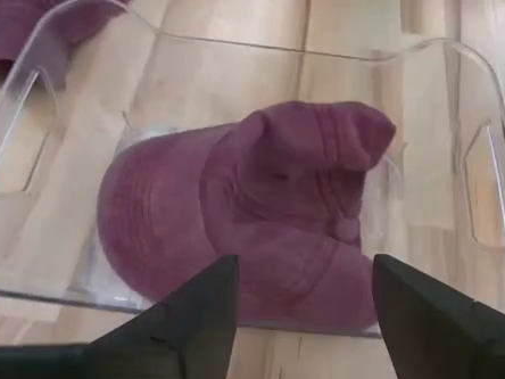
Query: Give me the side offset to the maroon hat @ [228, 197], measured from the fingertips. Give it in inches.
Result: 1.5 in to the left
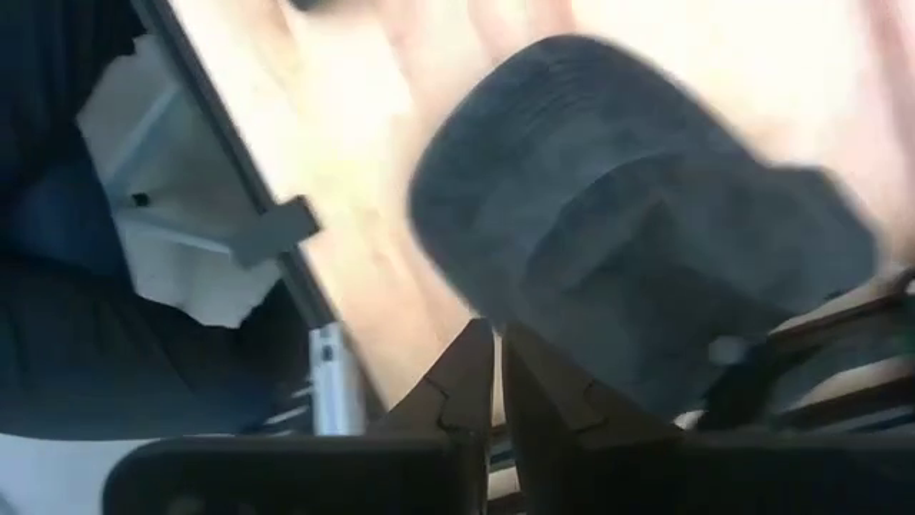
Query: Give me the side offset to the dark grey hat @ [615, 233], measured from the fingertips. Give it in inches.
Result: 2.7 in to the right
